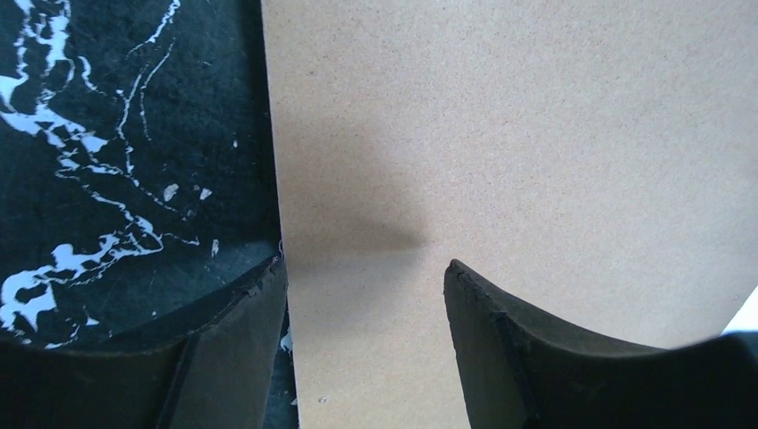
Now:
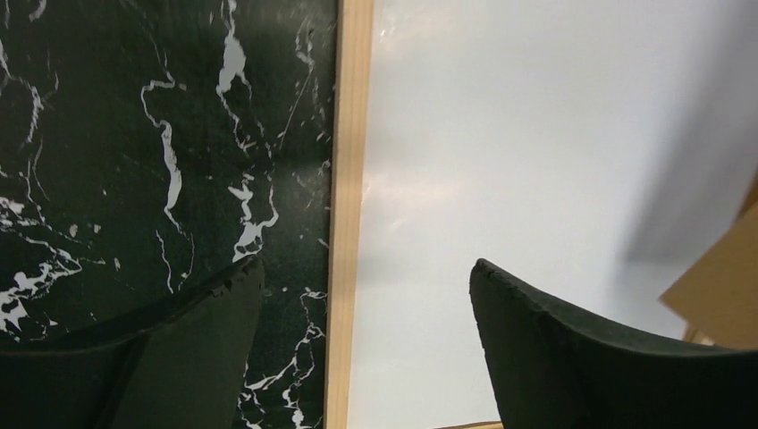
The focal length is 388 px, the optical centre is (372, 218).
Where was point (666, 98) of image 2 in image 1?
out of view
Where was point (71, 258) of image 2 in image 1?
[153, 232]
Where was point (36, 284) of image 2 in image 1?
[85, 264]
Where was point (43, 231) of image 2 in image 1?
[123, 187]
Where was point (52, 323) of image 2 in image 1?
[90, 321]
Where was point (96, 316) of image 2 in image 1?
[159, 316]
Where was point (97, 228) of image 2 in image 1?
[206, 193]
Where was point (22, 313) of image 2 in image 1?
[48, 304]
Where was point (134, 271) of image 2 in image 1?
[234, 259]
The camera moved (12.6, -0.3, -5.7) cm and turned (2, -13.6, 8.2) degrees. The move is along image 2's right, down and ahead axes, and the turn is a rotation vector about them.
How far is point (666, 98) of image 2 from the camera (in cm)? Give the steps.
Match in image 1: out of view, so can't triangulate
Estimated depth: about 25.2 cm
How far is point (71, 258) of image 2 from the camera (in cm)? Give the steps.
Match in image 1: (153, 232)
Lens distortion: small
Without the rotation = (153, 232) rotated by (-2, 13.6, -8.2) degrees = (266, 266)
Disparity in x = 266 - 71 = 195 px
Pixels from centre = 266 - 372 = -106 px
Depth = (focal length * move right - pixels from centre * move ahead) / disparity = (388 * 12.6 - (-106) * (-5.7)) / 195 = (4888.8 - 604.2) / 195 = 4284.6 / 195 = 22.0 cm
